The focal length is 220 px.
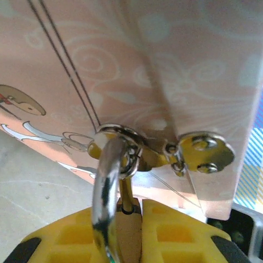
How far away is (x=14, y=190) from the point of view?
0.109 metres

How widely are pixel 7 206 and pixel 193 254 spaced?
3.64 inches

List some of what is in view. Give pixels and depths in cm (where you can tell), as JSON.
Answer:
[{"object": "pink box", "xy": [180, 60]}, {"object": "metal clasp", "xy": [205, 150]}, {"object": "brass padlock", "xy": [128, 227], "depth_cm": 7.3}]

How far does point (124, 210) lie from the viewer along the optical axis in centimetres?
7.7

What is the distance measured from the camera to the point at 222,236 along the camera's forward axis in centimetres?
6.4

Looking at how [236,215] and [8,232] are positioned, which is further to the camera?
[236,215]

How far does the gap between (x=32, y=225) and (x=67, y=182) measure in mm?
34

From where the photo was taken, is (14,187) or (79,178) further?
(79,178)

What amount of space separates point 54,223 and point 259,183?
1.805 ft

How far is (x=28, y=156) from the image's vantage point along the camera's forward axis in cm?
11.4

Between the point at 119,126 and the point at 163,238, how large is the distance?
0.039 meters

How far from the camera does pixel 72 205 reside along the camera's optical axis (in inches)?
6.01

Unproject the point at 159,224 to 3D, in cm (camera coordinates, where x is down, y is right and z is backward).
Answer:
(3.1, 0.9, -7.0)

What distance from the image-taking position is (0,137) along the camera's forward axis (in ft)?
0.321

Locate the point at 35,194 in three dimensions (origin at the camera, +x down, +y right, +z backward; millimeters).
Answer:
(36, -55, -121)

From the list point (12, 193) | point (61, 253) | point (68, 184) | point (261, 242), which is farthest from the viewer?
point (261, 242)

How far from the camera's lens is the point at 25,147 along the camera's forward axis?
111 mm

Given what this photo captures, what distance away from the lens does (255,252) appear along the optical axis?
0.166 m
